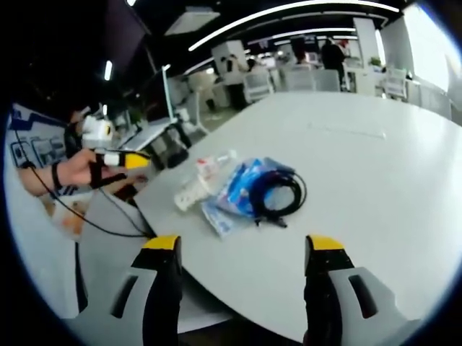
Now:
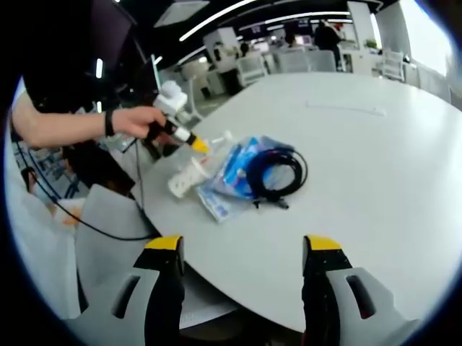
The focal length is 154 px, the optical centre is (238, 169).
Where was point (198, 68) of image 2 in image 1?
[205, 79]
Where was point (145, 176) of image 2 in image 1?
[148, 186]
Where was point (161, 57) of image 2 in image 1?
[169, 65]
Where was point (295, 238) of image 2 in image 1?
[291, 254]
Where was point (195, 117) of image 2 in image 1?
[200, 130]
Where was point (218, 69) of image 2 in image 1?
[224, 82]
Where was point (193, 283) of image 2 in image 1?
[192, 292]
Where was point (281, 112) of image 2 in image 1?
[285, 132]
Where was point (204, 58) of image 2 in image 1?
[211, 70]
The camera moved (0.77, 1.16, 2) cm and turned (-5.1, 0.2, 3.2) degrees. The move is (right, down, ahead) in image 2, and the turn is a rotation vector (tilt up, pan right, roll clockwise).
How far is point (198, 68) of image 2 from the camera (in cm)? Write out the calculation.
Match in image 1: (205, 79)
Lens distortion: too large to triangulate
Depth: about 379.7 cm
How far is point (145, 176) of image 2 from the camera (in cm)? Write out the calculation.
Match in image 1: (148, 186)
Lens distortion: too large to triangulate
Depth: about 49.8 cm
